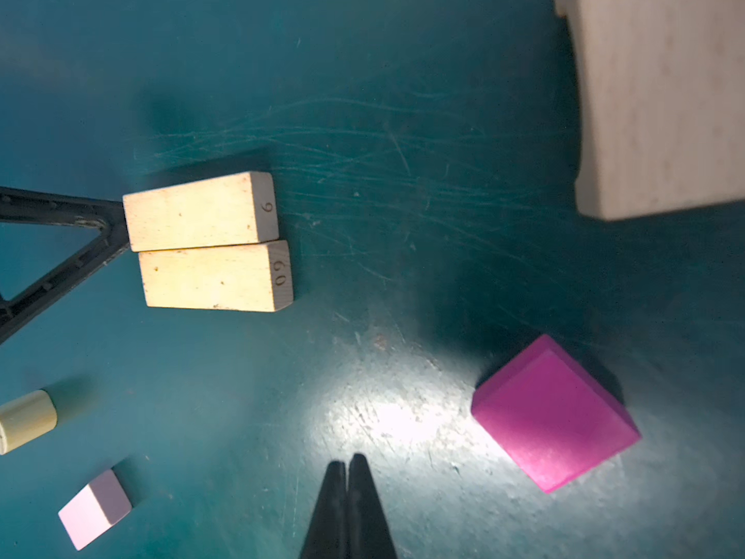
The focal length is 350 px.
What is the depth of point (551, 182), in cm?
10.0
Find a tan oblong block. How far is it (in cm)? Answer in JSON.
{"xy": [23, 418], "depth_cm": 23.8}
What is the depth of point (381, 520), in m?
0.072
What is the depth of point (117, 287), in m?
0.197
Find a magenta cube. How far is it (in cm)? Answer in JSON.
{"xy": [549, 414], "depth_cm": 9.7}
